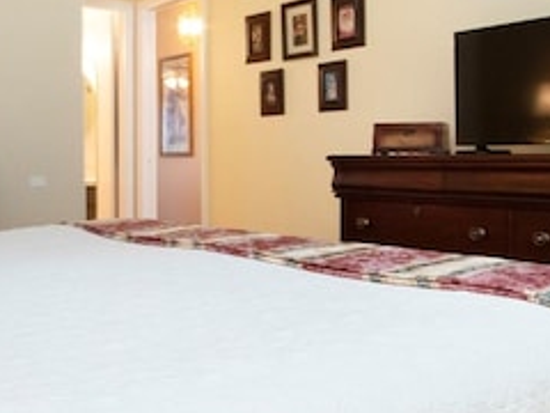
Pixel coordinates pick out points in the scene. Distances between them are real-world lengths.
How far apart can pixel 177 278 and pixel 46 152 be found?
3.32 meters

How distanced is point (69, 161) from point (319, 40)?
1.74 metres

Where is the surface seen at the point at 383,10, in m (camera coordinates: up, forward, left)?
(1.08, 4.33, -0.59)

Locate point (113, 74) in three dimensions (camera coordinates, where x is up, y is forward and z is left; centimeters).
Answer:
(113, 641, 140)

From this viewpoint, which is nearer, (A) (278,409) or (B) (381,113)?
(A) (278,409)

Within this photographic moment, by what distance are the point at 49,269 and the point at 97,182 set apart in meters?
4.89

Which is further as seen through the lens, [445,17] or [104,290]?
[445,17]

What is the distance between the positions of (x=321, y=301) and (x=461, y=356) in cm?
37

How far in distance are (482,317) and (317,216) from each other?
3.49 metres

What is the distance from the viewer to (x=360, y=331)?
1.15 m

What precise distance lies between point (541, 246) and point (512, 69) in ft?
3.01

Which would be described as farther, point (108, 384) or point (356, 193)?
point (356, 193)

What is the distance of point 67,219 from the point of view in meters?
4.79

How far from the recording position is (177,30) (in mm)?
5969

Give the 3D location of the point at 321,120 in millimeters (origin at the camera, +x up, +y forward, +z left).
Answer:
(526, 4742, -274)

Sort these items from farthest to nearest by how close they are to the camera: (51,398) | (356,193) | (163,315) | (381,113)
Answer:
(381,113) → (356,193) → (163,315) → (51,398)

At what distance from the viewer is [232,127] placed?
212 inches

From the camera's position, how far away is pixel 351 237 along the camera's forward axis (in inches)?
144

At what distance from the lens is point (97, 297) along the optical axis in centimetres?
142

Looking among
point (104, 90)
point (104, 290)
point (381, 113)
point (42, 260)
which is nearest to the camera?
point (104, 290)

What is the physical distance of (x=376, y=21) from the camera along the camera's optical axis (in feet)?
14.3

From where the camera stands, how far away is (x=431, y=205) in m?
3.28

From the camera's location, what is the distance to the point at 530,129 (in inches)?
132
